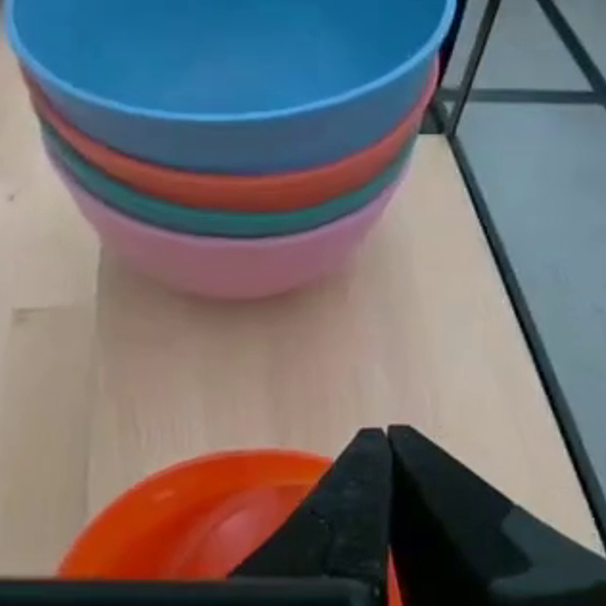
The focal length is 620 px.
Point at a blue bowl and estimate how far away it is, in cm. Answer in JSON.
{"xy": [248, 85], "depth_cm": 26.6}
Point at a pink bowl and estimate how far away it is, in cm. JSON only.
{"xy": [223, 267], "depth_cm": 22.6}
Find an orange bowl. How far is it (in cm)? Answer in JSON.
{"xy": [213, 190], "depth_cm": 18.9}
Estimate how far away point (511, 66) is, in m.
2.047
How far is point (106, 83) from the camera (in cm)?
24.4
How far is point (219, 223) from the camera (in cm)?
20.2
